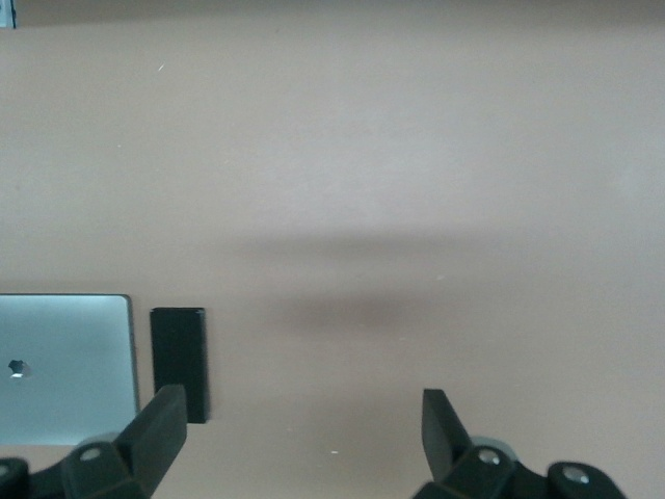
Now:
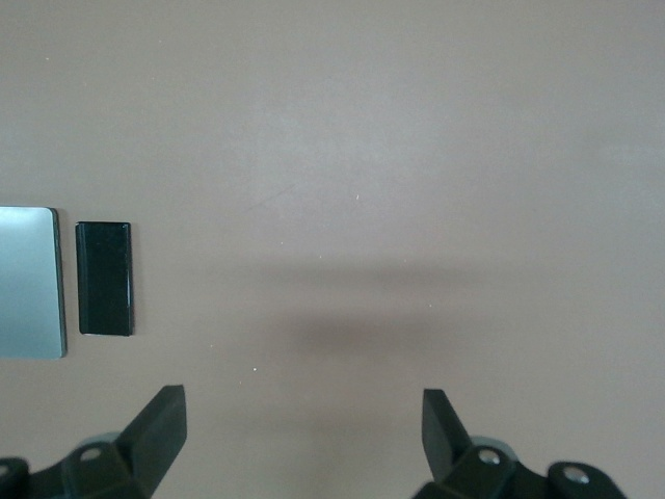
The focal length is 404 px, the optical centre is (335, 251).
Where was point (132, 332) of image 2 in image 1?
[208, 417]
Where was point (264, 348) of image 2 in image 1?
[343, 432]
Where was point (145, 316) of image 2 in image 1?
[221, 400]
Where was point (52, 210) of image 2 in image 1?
[125, 297]
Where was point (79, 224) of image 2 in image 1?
[154, 310]
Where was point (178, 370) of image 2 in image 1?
[254, 454]
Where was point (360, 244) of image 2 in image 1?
[442, 327]
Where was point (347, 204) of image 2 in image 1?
[429, 286]
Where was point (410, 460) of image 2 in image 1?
out of view
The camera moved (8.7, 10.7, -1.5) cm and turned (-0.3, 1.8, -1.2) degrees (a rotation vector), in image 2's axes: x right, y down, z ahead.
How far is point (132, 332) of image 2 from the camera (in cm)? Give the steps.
Match in image 1: (208, 417)
Lens distortion: small
Without the rotation = (208, 417) rotated by (0.3, -1.8, 1.2) degrees = (191, 413)
Disparity in y = 413 − 332 = 81 px
Pixels from centre = 413 − 251 = 162 px
Depth = (focal length × move down − pixels from centre × move ahead) ÷ disparity = (404 × 10.7 − 162 × (-1.5)) ÷ 81 = (4322.8 − (-243)) ÷ 81 = 4565.8 ÷ 81 = 56.4 cm
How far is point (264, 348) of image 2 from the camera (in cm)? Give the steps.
Match in image 1: (343, 432)
Lens distortion: small
Without the rotation = (343, 432) rotated by (0.3, -1.8, 1.2) degrees = (327, 429)
Disparity in y = 429 − 348 = 81 px
Pixels from centre = 429 − 251 = 178 px
Depth = (focal length × move down − pixels from centre × move ahead) ÷ disparity = (404 × 10.7 − 178 × (-1.5)) ÷ 81 = (4322.8 − (-267)) ÷ 81 = 4589.8 ÷ 81 = 56.7 cm
